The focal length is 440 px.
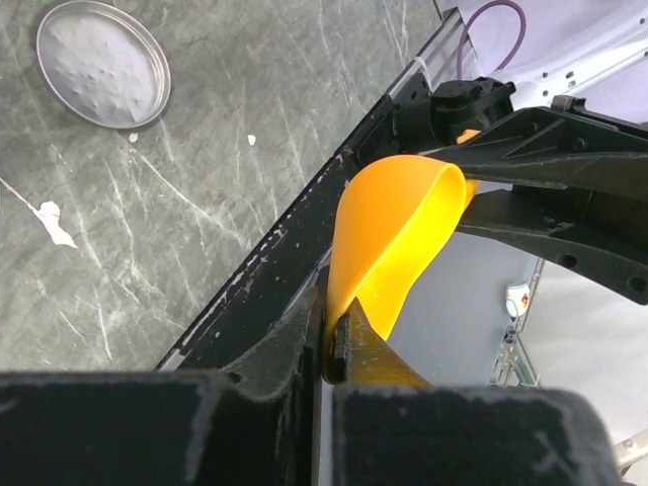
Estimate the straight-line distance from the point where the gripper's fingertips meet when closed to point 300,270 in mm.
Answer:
291

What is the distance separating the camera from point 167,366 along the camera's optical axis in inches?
13.53

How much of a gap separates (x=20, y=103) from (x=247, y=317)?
0.738 ft

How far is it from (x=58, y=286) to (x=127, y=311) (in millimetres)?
48

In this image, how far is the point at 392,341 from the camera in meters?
0.543

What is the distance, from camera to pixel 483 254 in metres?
0.738

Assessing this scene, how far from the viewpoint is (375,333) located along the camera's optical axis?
0.101 metres

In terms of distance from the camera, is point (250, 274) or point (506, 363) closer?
point (250, 274)

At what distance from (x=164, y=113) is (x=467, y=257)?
0.514 metres

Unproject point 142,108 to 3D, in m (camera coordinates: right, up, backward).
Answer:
(-0.135, 0.100, -0.335)

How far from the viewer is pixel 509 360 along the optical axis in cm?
79.7

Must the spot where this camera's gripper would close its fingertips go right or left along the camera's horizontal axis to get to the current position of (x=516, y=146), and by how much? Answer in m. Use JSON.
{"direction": "right", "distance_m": 0.097}

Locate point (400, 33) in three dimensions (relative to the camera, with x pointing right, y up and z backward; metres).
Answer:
(0.103, 0.281, -0.581)

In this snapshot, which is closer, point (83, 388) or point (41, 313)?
point (83, 388)

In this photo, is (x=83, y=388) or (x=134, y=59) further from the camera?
(x=134, y=59)

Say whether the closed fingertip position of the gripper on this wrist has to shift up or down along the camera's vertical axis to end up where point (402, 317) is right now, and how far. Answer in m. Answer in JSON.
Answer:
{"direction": "down", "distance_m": 0.078}

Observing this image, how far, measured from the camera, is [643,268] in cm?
19.4

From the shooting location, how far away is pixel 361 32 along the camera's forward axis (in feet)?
1.716

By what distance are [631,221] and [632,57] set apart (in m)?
0.345

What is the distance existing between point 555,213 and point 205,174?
0.883 ft

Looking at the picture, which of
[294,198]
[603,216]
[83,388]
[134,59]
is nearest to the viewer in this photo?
[83,388]

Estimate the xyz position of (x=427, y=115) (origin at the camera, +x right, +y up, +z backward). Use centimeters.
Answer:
(12.2, 14.8, -50.3)

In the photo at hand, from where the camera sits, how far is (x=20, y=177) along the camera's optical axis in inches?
11.13

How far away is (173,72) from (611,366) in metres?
1.485

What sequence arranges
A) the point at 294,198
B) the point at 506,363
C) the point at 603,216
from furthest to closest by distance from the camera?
the point at 506,363, the point at 294,198, the point at 603,216

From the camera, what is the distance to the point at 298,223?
0.441m

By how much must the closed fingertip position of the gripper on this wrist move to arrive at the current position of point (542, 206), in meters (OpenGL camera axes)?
(0.117, 0.039, -0.084)
